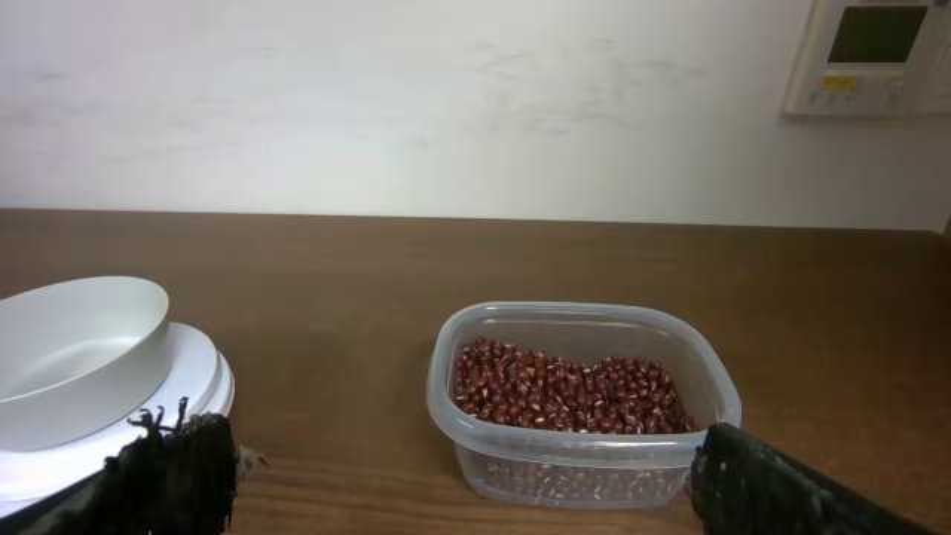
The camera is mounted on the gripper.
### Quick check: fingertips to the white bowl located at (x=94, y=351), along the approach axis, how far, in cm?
Estimated 19.7 cm.

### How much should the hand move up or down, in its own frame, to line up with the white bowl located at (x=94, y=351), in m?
Move 0.115 m down.

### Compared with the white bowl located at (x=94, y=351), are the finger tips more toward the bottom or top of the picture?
The finger tips are nearer the bottom of the picture than the white bowl located at (x=94, y=351).

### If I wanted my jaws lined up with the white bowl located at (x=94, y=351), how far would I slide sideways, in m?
Just about 0.257 m left.

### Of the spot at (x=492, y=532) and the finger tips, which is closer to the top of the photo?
The finger tips are nearer the top of the photo than the spot at (x=492, y=532).

